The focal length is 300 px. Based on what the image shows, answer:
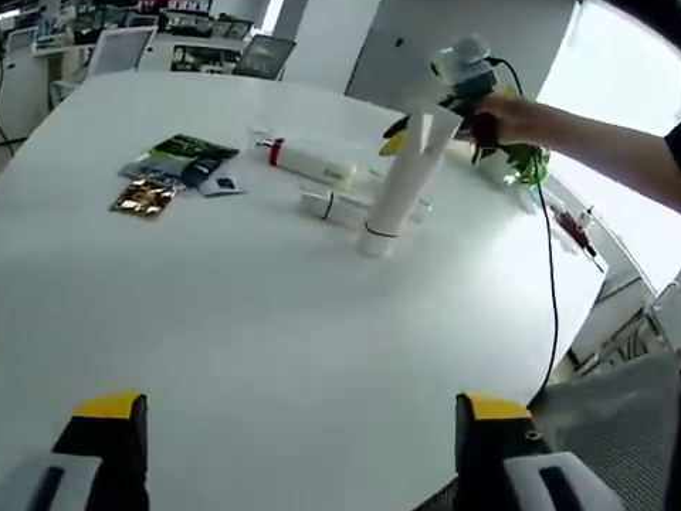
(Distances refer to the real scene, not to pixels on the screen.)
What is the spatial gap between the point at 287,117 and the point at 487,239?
51.8cm

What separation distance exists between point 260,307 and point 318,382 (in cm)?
8.0

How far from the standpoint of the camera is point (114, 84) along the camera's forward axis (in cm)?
55.0

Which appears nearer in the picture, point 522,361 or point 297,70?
point 522,361

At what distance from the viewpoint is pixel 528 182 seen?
0.939 m

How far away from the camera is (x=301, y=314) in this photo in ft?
0.836

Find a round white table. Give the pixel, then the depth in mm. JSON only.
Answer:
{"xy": [244, 348], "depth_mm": 210}

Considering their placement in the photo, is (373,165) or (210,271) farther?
(373,165)

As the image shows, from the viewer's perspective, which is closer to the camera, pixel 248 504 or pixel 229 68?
pixel 248 504

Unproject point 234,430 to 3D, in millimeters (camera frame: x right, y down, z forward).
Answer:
(-66, 115, 162)

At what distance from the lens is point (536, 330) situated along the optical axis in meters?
0.387

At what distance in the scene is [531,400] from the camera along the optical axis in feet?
0.901

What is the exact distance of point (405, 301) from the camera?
318mm

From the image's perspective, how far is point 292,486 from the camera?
5.81 inches

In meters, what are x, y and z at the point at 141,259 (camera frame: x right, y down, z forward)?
(-0.179, 0.002, 0.227)

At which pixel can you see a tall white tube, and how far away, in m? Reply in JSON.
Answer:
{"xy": [402, 183], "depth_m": 0.297}

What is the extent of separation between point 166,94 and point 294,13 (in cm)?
248.9

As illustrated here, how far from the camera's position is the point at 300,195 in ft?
1.301

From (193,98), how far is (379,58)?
3336mm
